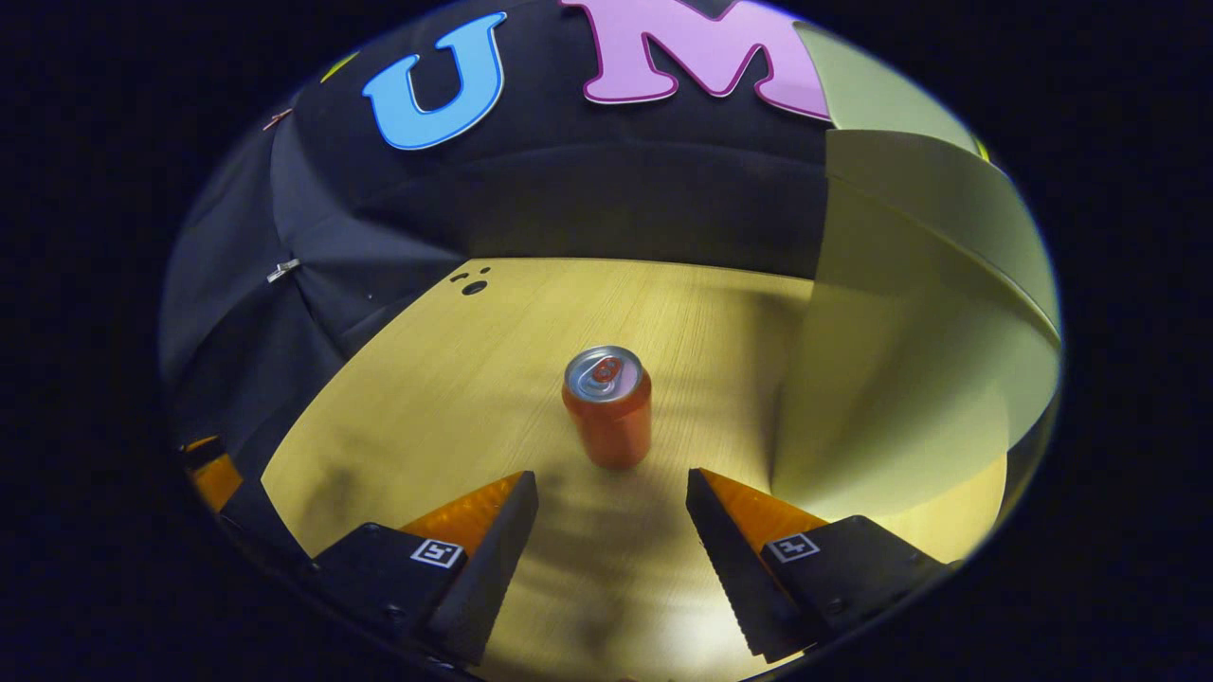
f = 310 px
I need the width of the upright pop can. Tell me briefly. Approximately 55 mm.
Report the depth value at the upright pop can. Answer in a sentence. It's 183 mm away.
